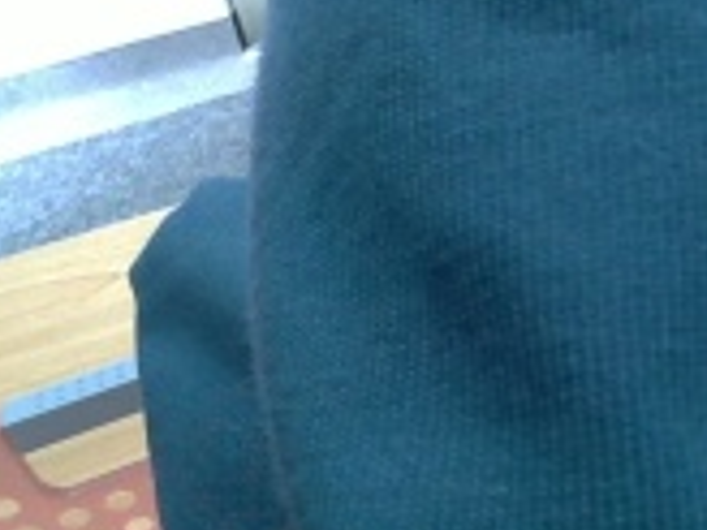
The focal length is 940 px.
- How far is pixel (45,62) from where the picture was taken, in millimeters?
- 1813 mm
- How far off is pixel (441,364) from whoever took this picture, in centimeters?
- 6.5 cm
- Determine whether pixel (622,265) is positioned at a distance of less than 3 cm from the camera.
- Nope
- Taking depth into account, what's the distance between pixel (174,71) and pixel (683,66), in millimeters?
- 1836 mm
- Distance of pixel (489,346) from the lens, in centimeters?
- 6.2 cm
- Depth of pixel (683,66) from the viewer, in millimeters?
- 61 mm
